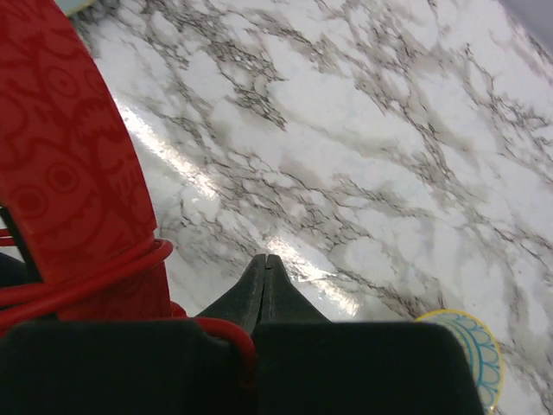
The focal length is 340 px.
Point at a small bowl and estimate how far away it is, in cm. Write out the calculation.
Pixel: (480, 347)
Edge pixels: (440, 309), (500, 388)
Apparent size = sqrt((500 - 440)^2 + (388 - 309)^2) = 99 px
Real size: about 10.3 cm
Depth = focal length * real size / apparent size = 340 * 10.3 / 99 = 35.4 cm
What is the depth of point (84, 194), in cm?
7.4
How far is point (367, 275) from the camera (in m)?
0.38
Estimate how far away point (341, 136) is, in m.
0.38
